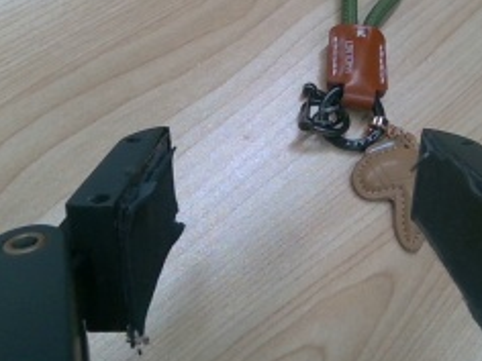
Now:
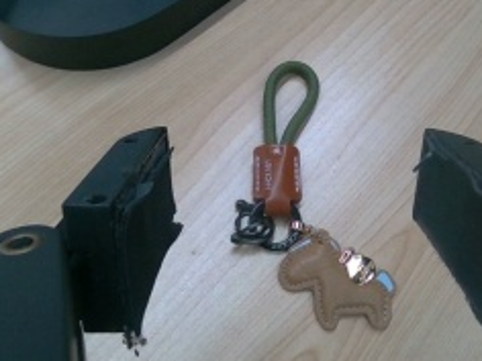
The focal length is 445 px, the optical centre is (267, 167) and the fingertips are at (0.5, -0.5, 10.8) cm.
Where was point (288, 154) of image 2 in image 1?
[373, 40]
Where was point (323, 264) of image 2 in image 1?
[409, 171]
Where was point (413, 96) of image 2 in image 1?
out of view
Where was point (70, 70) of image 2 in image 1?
out of view
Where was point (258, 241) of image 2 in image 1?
[329, 133]
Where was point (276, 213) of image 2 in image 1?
[355, 103]
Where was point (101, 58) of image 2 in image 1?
out of view
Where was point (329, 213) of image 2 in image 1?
[416, 116]
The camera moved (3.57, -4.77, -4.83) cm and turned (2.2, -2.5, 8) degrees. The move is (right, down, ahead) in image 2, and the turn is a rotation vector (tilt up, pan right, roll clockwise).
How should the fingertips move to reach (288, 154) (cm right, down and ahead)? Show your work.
Same point in image 1: (373, 40)
Lens distortion: small
Without the rotation = (373, 40) rotated by (-2.2, 2.5, -8) degrees = (375, 42)
Shift in y = 42 − 154 = -112 px
Pixels from centre = 42 − 167 = -125 px
Depth = (focal length × move down − pixels from centre × move ahead) ÷ shift = (445 × (-4.77) − (-125) × (-4.83)) ÷ (-112) = (-2122.65 − 603.75) ÷ (-112) = -2726.4 ÷ (-112) = 24.3 cm
Right of the camera = (x − centre x) × depth ÷ focal length = (288 − 267) × 24.3 ÷ 445 = 1.1 cm
Down from the camera = (y − centre y) × depth ÷ focal length = (154 − 167) × 24.3 ÷ 445 = -0.7 cm
Offset = (right, down, depth) − fingertips = (1.1, -0.7, 24.3) − (0.5, -0.5, 10.8) = (0.6, -0.2, 13.5) cm
Would closing now pinch that exact spot? no
